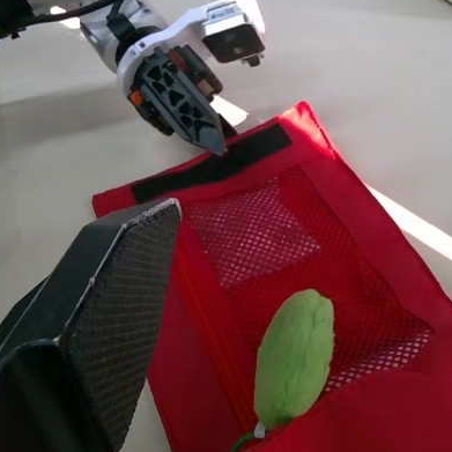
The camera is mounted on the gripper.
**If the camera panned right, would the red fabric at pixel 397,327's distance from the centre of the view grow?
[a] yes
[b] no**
b

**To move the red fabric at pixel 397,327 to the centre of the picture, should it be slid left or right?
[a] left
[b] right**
a

